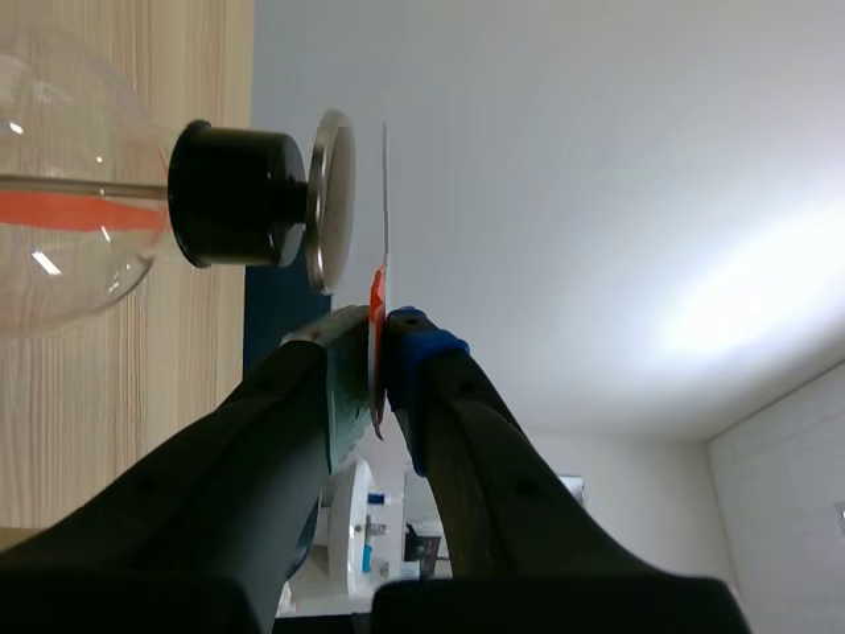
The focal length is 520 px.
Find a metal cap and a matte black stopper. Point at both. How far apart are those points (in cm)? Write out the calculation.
Metal cap: at (332, 198), depth ~ 12.5 cm
Matte black stopper: at (231, 192), depth ~ 12.6 cm
Gap across the image ~ 2.5 cm
Depth gap = 12.6 - 12.5 = 0.1 cm
Straight-line distance = sqrt(gap across the image**2 + depth gap**2) = sqrt(2.5**2 + 0.1**2) = 2.5 cm
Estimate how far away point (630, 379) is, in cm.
220.5
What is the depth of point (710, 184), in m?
1.239
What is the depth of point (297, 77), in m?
1.043
